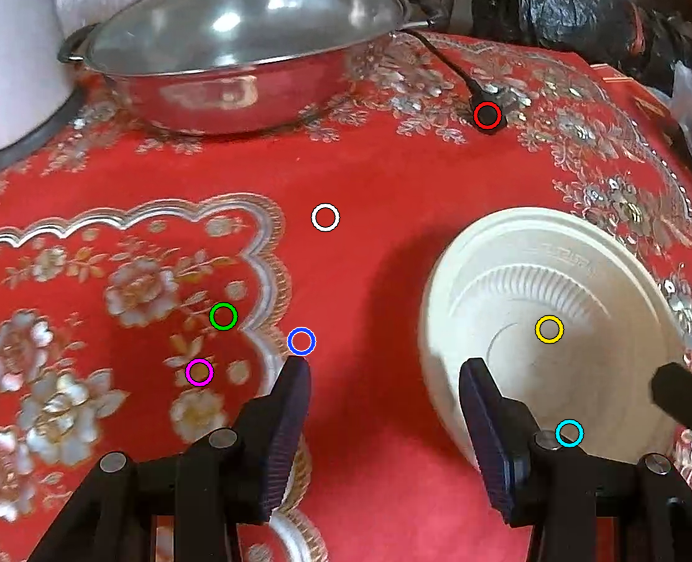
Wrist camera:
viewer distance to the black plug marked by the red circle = 11.1 inches
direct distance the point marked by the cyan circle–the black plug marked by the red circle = 9.7 inches
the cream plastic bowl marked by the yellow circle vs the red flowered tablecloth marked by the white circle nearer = The cream plastic bowl
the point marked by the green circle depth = 7.6 inches
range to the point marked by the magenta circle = 7.0 inches
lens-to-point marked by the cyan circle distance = 6.5 inches
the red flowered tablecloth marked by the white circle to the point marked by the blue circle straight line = 3.2 inches
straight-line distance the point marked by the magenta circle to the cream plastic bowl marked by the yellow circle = 7.5 inches
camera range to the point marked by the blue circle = 7.5 inches
